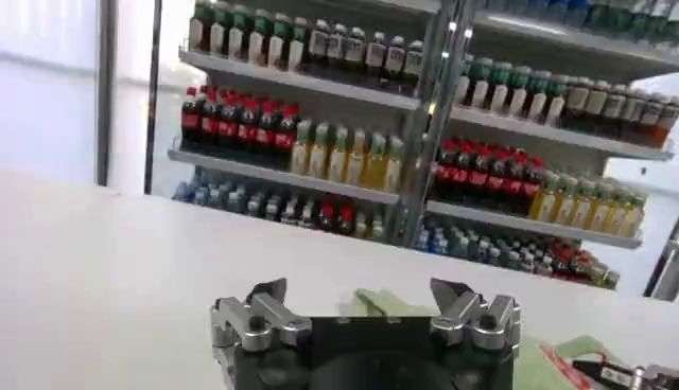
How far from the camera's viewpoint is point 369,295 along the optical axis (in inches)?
17.55

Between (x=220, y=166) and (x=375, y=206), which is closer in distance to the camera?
(x=220, y=166)

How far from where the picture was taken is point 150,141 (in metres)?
1.22

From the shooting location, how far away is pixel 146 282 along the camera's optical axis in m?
0.40

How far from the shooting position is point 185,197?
1357mm

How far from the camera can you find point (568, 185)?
1.35 metres

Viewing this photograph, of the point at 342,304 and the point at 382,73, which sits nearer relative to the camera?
the point at 342,304

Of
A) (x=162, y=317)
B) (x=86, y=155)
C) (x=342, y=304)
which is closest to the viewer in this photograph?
(x=162, y=317)

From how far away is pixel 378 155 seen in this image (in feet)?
4.39

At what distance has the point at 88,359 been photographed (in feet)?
0.93

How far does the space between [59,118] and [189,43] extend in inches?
45.95

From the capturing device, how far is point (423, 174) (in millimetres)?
1231

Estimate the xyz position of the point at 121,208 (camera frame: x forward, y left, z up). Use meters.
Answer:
(0.567, 0.357, -0.014)

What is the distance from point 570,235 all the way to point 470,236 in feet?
1.24

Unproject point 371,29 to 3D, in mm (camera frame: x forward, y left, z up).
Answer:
(1477, -132, 722)

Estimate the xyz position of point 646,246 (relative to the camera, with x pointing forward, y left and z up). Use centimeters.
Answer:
(203.6, -179.4, -27.5)

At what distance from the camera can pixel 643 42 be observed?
1296 millimetres

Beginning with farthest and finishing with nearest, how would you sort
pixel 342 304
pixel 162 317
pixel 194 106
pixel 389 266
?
pixel 194 106, pixel 389 266, pixel 342 304, pixel 162 317

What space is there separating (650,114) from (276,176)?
142.9cm

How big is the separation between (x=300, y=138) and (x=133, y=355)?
3.539 feet

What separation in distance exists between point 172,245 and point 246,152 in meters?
0.90

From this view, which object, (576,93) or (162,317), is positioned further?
(576,93)

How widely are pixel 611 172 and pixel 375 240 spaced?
1337 mm
